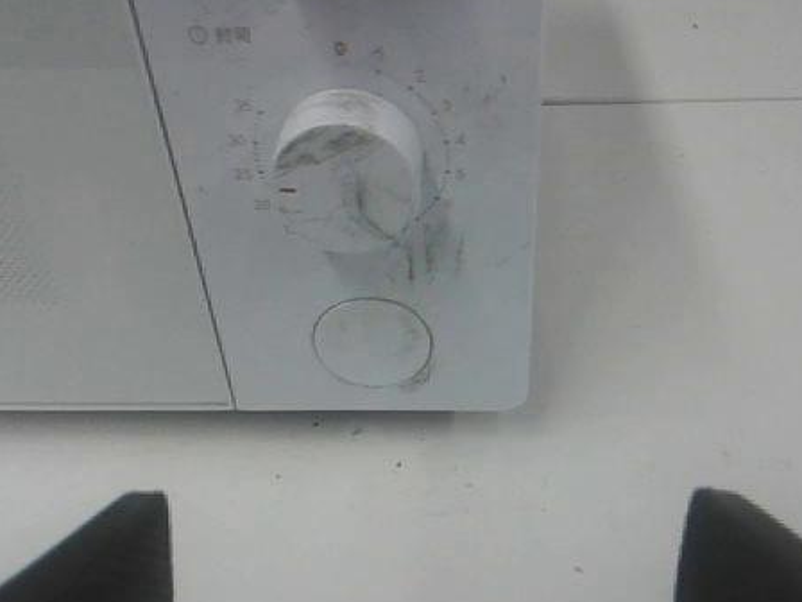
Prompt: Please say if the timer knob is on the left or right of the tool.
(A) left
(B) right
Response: A

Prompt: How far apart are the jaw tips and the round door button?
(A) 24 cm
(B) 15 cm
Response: B

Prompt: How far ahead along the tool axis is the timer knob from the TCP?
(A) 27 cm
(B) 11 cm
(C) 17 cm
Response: B

